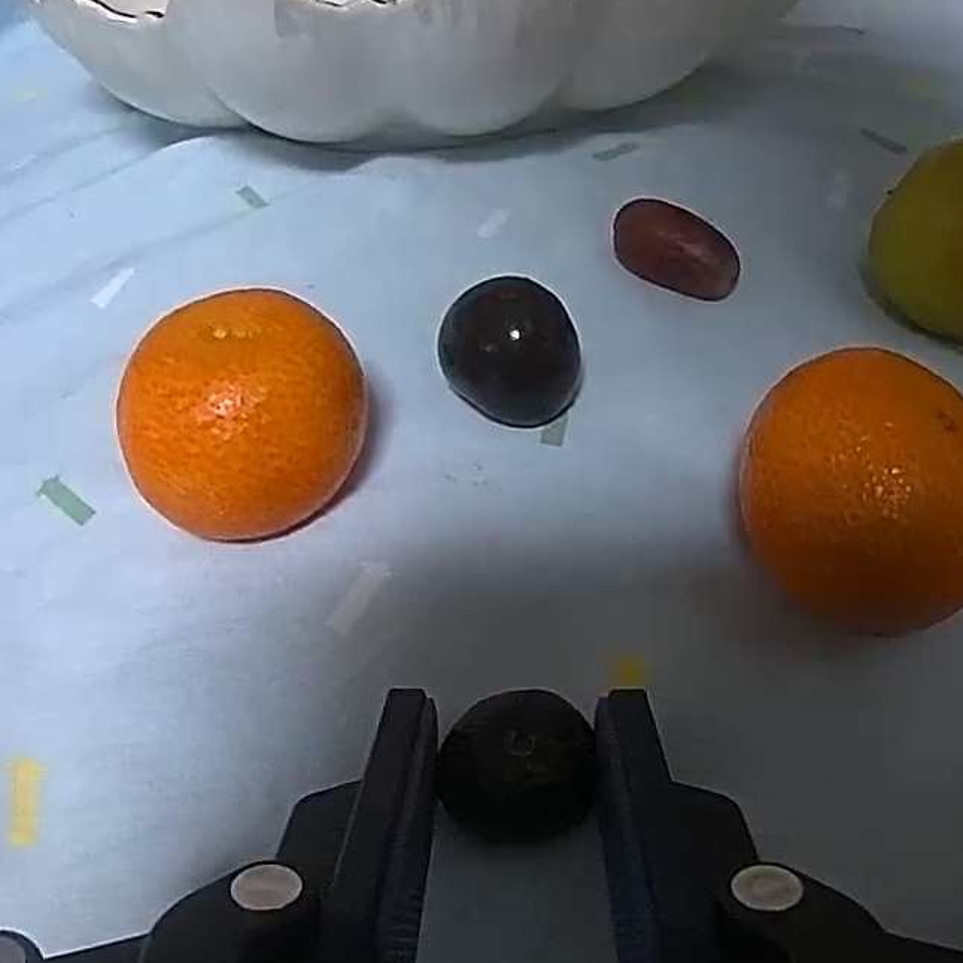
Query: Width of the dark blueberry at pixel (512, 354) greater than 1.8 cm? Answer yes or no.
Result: Yes.
